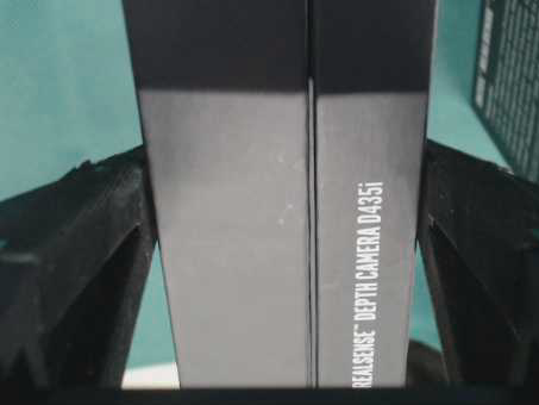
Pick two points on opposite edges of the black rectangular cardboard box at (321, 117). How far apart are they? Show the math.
Physical span ~ 5.3 cm
Edges: (140, 117), (426, 117)
Span in the image = 426 - 140 = 286 px
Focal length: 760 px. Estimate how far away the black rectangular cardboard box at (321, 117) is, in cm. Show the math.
Depth = focal length * physical span / span in the image = 760 * 5.3 / 286 = 14.1 cm
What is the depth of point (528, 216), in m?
0.112
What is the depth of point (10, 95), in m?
0.316
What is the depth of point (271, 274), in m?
0.159
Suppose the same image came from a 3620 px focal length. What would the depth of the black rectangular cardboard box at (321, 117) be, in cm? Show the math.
Depth = focal length * physical span / span in the image = 3620 * 5.3 / 286 = 67.1 cm
